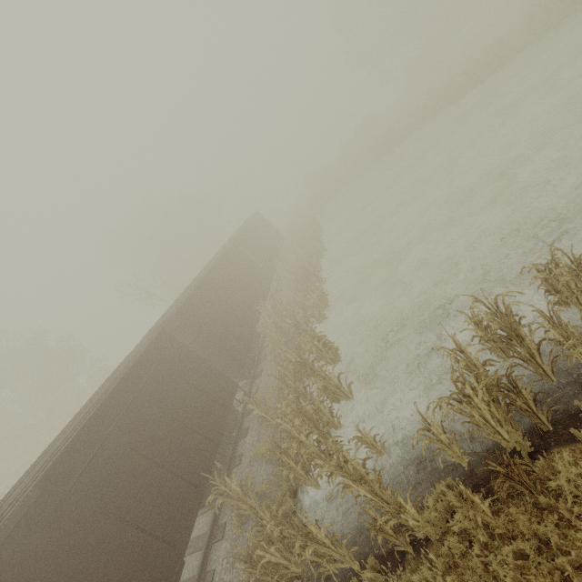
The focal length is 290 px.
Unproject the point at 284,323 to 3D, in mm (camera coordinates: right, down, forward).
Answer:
(-322, 1522, 13719)

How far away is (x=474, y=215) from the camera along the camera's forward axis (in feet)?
38.0

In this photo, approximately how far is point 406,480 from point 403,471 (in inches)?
7.9

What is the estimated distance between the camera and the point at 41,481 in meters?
5.86

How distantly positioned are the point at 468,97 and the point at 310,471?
26.6 meters

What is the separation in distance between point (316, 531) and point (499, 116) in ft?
67.2

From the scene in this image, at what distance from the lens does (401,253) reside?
1386 centimetres

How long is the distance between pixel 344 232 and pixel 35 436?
31.3 meters

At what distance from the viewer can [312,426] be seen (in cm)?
796

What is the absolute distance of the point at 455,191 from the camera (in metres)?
14.1

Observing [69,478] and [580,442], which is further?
[69,478]

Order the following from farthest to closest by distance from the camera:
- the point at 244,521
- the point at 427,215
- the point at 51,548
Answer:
the point at 427,215 → the point at 244,521 → the point at 51,548

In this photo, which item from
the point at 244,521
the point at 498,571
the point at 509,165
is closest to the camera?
the point at 498,571

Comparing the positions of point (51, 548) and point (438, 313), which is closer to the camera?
point (51, 548)

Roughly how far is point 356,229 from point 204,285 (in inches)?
477

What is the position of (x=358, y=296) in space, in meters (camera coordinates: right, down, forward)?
(3.28, 0.24, 14.07)

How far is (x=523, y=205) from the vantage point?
9.81 meters

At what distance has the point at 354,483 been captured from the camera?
5.42 metres

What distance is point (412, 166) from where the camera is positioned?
68.7ft

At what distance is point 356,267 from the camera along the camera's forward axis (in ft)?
54.2

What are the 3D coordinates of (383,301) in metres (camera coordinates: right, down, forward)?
(3.85, 0.44, 12.15)

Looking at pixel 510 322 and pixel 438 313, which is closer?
pixel 510 322

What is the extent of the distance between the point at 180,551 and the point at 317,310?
9.67m
